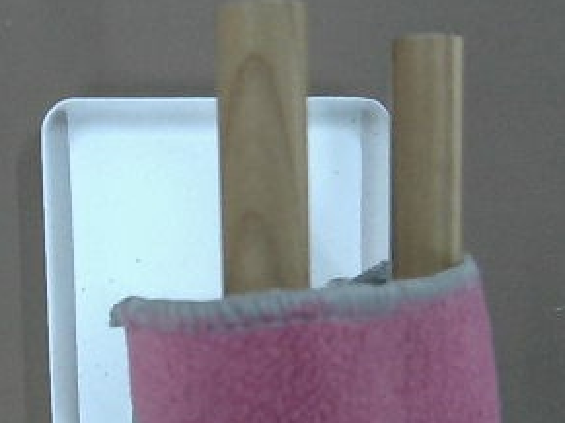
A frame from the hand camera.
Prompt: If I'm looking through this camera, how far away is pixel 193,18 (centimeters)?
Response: 28.1 centimeters

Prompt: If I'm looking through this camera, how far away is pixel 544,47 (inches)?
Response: 12.2 inches

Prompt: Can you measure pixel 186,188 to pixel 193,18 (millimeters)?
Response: 52 millimeters

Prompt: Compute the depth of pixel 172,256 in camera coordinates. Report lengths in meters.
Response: 0.278 meters

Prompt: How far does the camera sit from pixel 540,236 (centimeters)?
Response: 30.9 centimeters

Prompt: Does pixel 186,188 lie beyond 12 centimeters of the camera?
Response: yes

